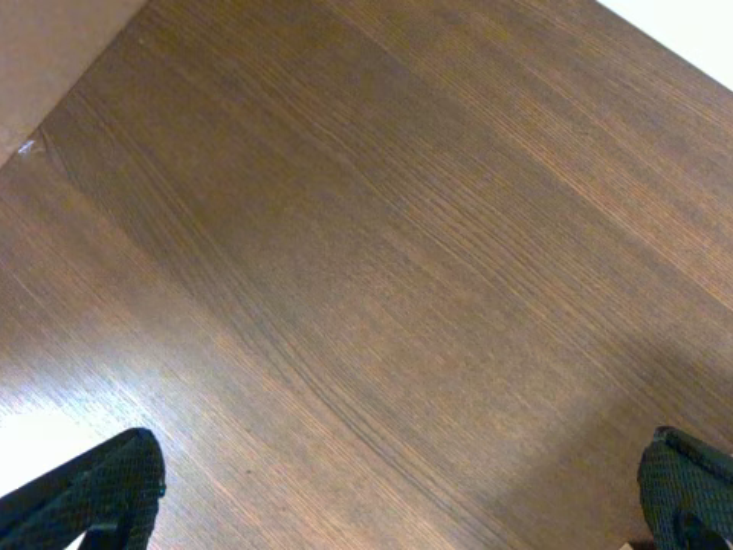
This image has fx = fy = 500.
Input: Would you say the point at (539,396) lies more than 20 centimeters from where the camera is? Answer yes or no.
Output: Yes.
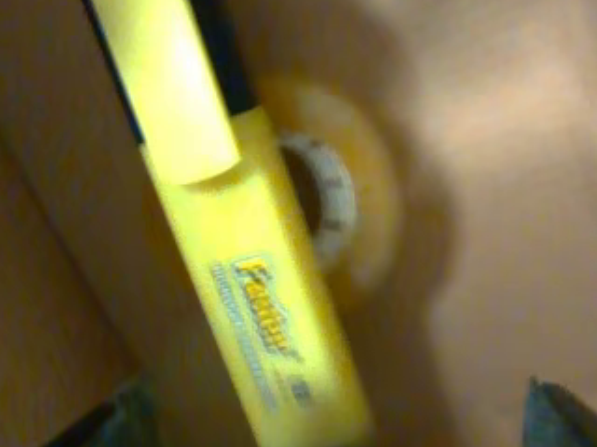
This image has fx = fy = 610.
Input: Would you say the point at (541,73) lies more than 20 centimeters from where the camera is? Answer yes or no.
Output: No.
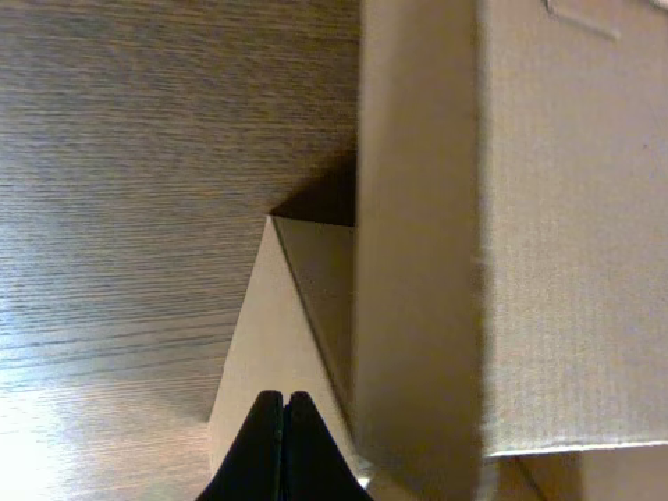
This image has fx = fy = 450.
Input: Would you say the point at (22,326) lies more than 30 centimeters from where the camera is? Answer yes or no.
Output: No.
